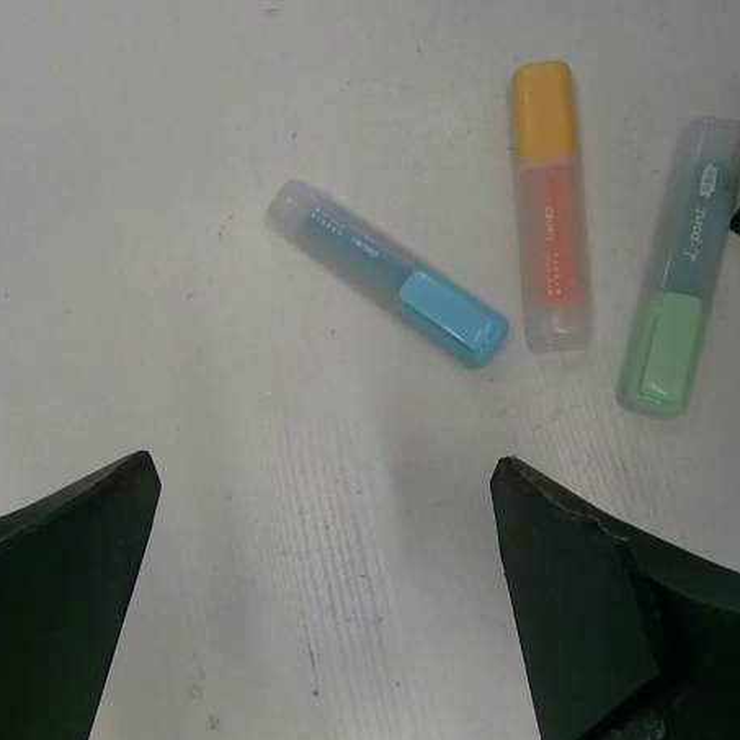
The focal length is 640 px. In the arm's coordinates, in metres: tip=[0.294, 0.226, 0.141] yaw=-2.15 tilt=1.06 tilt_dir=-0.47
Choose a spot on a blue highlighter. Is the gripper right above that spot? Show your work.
Blue highlighter: pixel (387, 294)
Where the gripper would land: (392, 486)
Error right in the image: about 0.000 m
Error up in the image: about 0.080 m
Image right, in the arm's axes = (cos(yaw), sin(yaw)) = (cos(-2.15), sin(-2.15)) = (-0.547, -0.837)
Image up, in the arm's axes = (-sin(yaw), cos(yaw)) = (0.837, -0.547)
Move = error right * image right + error up * image up = 0.000 * (-0.547, -0.837) + 0.080 * (0.837, -0.547) = (0.067, -0.044) m
New position = tip + move = (0.294, 0.226) + (0.067, -0.044) = (0.361, 0.182) m
Length of the move = sqrt(0.067^2 + (-0.044)^2) = 0.080 m
Lined up (within 0.02 m)? 0.080 >= 0.02, so no
